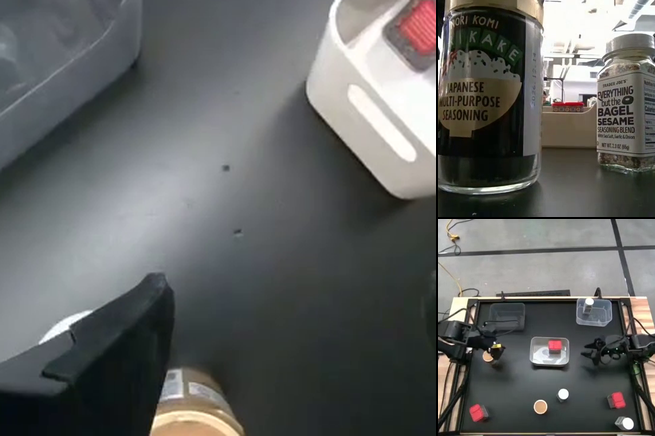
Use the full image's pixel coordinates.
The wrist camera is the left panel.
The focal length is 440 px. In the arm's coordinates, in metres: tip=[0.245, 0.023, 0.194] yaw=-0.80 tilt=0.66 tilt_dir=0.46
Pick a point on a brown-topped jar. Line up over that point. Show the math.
Brown-topped jar: at (193, 411)
Going straight down, the gripper lands at: (207, 323)
Error right in the picture ≈ -0.019 m
Error up in the picture ≈ -0.038 m
Picture right, in the arm's axes = (cos(yaw), sin(yaw)) = (cos(-0.80), sin(-0.80)) = (0.697, -0.717)
Picture up, in the arm's axes = (-sin(yaw), cos(yaw)) = (0.717, 0.697)
Move = error right × picture right + error up × picture up = -0.019 × (0.697, -0.717) + (-0.038) × (0.717, 0.697) = (-0.040, -0.013) m
New position = tip + move = (0.245, 0.023) + (-0.040, -0.013) = (0.205, 0.010) m
Length of the move = √((-0.040)² + (-0.013)²) = 0.042 m
Lined up before the move (within 0.02 m)? 0.042 ≥ 0.02, so no
